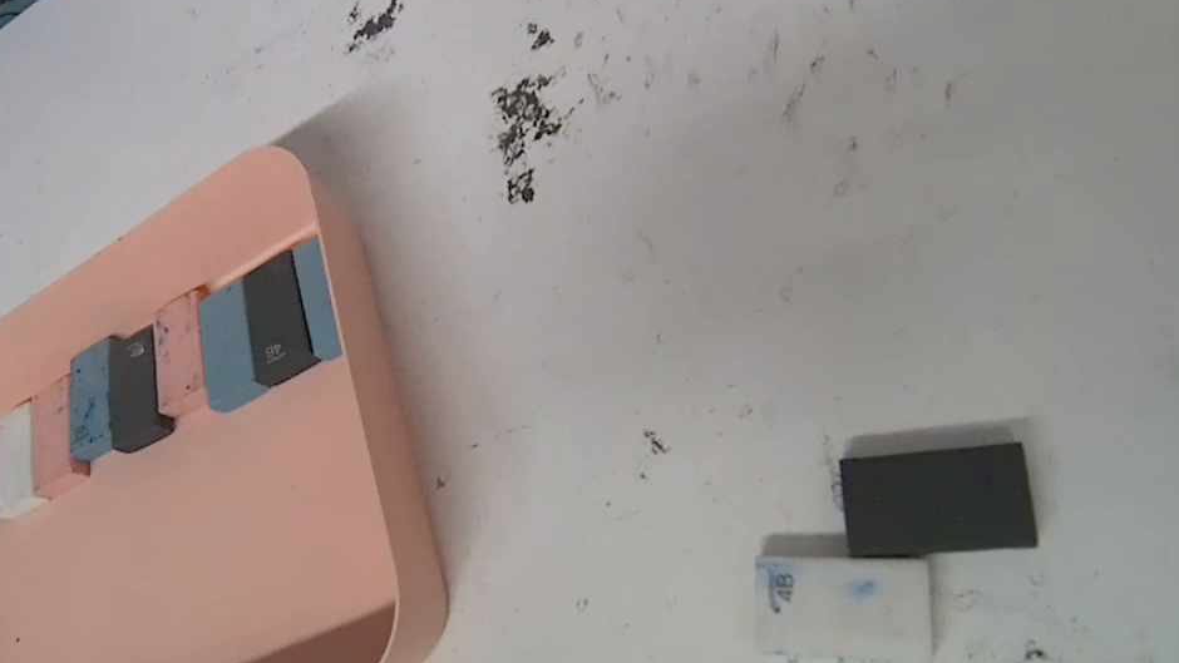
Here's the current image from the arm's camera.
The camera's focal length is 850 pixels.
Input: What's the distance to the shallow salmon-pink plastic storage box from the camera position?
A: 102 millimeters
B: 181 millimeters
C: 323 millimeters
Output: C
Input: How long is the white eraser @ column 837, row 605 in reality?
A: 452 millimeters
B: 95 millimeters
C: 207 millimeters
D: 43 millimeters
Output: D
